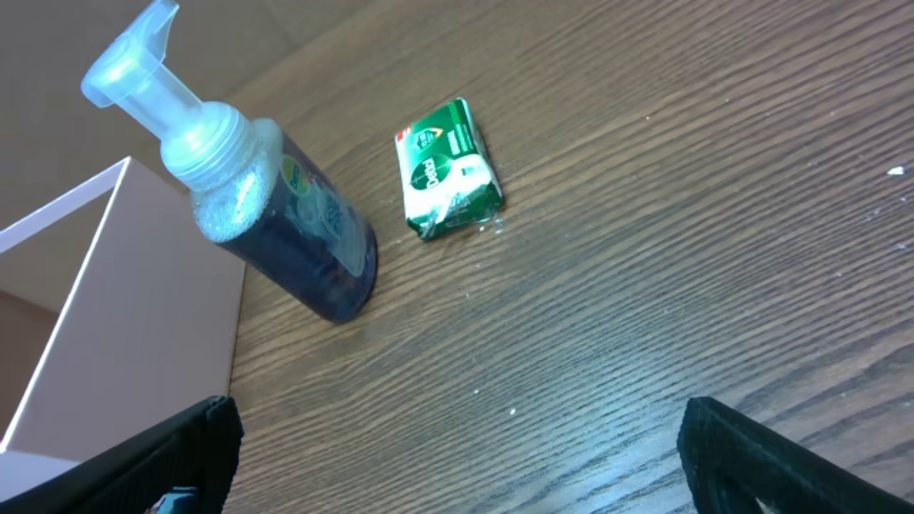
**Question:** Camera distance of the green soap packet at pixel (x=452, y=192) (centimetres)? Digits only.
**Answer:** 26.5

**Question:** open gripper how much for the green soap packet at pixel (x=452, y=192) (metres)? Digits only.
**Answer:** 0.054

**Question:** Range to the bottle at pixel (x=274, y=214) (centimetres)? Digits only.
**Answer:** 22.1

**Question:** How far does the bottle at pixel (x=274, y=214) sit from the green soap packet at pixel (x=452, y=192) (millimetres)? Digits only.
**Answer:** 97

